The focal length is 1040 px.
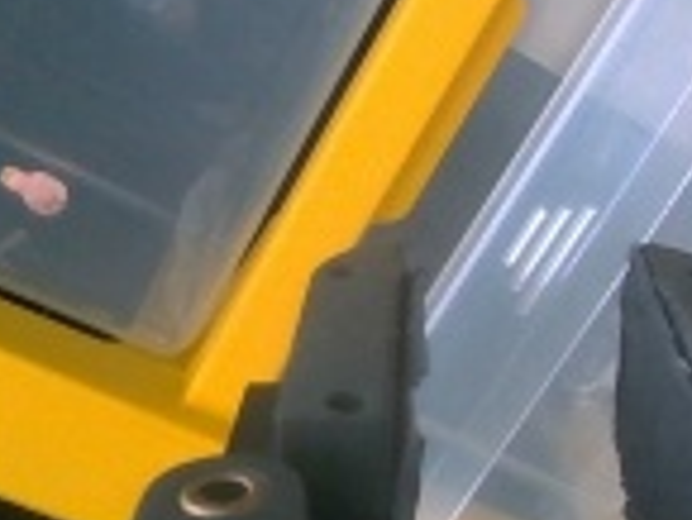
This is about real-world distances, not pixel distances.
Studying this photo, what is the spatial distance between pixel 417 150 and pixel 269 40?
0.089ft

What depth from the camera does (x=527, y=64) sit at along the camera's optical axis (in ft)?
0.497

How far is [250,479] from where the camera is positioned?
0.072 metres

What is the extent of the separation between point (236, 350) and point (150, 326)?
0.015 metres

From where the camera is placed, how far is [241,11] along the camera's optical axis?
15.2cm

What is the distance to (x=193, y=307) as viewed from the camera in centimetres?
16.6

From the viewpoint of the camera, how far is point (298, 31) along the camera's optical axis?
0.153m

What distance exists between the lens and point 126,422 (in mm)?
156

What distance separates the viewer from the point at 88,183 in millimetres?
157

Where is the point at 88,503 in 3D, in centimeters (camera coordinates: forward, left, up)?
(15.9, 3.9, -3.7)

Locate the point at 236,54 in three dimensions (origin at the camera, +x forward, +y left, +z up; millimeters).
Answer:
(154, 16, 30)

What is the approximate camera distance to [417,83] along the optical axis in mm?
148

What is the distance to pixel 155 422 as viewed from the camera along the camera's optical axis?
156mm

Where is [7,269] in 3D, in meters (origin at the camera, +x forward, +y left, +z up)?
(0.160, 0.051, -0.001)
